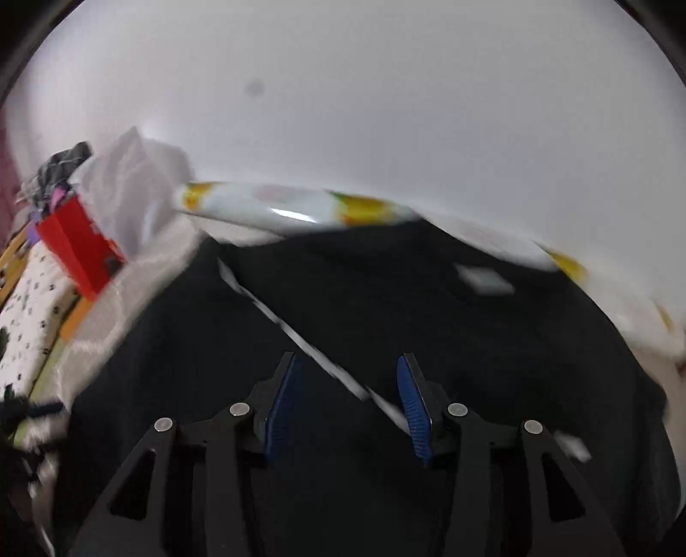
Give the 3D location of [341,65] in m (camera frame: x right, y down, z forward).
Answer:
(-0.007, -0.241, 0.213)

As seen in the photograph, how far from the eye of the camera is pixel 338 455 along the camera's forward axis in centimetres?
12.9

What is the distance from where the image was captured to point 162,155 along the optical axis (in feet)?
1.093

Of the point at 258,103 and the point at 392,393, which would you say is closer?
the point at 392,393

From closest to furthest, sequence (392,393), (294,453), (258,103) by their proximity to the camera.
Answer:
(294,453) → (392,393) → (258,103)

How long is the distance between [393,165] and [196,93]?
1.041 ft

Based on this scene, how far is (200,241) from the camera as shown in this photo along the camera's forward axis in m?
0.262

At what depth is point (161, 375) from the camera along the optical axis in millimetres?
148

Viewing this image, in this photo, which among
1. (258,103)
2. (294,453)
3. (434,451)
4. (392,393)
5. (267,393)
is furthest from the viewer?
(258,103)

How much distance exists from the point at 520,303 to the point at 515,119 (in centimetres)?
18.6

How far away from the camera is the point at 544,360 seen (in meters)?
0.172

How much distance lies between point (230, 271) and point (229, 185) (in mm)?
195

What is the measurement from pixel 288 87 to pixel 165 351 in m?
0.305

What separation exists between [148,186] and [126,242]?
119mm

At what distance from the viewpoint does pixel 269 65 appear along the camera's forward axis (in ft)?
0.750

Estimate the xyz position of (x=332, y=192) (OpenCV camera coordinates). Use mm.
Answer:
(-17, -111, 298)

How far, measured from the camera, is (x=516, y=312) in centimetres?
20.3

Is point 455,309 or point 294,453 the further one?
point 455,309

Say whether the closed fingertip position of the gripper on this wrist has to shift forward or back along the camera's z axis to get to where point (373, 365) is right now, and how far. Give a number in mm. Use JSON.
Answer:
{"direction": "forward", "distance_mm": 41}

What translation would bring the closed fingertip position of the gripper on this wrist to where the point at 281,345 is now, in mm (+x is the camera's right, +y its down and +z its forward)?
(-48, 4, 50)

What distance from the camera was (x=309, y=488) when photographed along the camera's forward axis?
4.51 inches

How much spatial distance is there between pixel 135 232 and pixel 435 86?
52.5 centimetres

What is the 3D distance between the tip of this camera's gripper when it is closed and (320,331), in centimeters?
6.0

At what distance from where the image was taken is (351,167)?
0.984 ft

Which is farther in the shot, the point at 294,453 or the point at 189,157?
the point at 189,157

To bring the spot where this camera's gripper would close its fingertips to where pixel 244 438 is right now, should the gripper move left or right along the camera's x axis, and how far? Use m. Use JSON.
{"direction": "left", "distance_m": 0.032}

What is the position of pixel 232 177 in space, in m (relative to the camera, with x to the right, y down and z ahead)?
(-0.176, -0.168, 0.355)
